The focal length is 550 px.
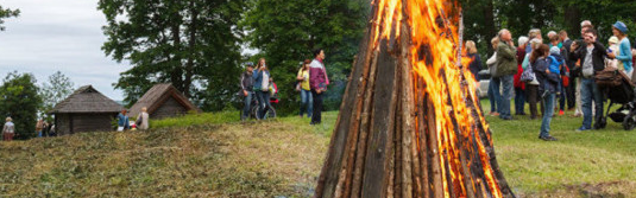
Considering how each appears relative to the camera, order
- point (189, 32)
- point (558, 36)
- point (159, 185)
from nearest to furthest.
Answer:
point (159, 185) < point (558, 36) < point (189, 32)

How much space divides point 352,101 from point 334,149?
17.9 inches

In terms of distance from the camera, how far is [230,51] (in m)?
36.7

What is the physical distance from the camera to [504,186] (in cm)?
492

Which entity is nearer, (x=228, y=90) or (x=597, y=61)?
(x=597, y=61)

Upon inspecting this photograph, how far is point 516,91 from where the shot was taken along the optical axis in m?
13.6

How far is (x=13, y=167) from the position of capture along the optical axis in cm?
1086

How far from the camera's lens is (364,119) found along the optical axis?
406 cm

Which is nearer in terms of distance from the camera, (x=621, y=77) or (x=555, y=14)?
(x=621, y=77)

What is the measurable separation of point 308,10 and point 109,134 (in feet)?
53.8

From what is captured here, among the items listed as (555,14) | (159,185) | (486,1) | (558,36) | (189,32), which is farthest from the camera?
(189,32)

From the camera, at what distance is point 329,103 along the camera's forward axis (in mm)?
30579

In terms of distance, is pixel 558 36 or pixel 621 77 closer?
pixel 621 77

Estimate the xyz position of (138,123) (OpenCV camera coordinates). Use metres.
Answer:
(-7.88, 1.10, 24.25)

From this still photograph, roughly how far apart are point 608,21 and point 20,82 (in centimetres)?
5290

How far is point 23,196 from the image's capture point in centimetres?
779

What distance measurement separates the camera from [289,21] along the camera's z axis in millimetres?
30401

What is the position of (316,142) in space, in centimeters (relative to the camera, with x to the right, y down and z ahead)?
(-3, 91, 1142)

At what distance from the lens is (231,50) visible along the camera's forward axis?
122ft

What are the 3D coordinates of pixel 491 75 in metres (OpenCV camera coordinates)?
(4.07, -0.56, 12.92)

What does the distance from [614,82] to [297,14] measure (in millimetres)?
22136

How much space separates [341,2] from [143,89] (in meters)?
14.6

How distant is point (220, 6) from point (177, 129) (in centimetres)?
2093
